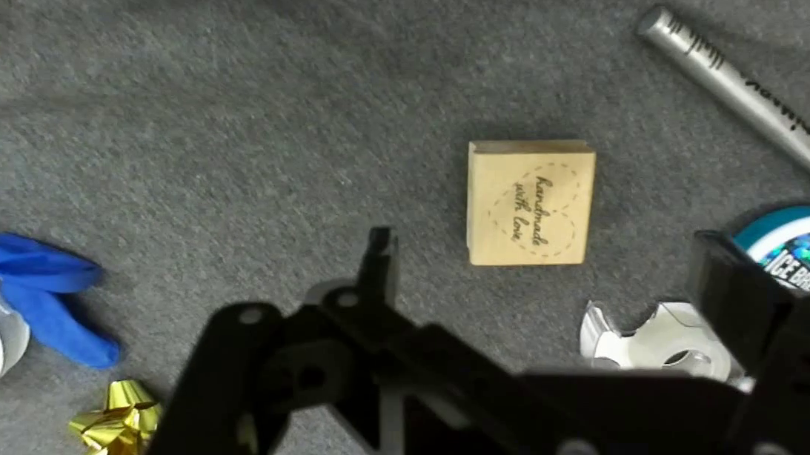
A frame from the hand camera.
Prompt: Can the hand, opened 2 cm, get around the brown block at x=533, y=211? Yes or no?
Response: no

Prompt: What is the distance between the camera and the brown block at x=533, y=211?
Response: 23 cm from the camera.

Prompt: The gray cloth at x=291, y=121 is how far from the blue-capped marker at x=779, y=120?
Response: About 21 cm apart.

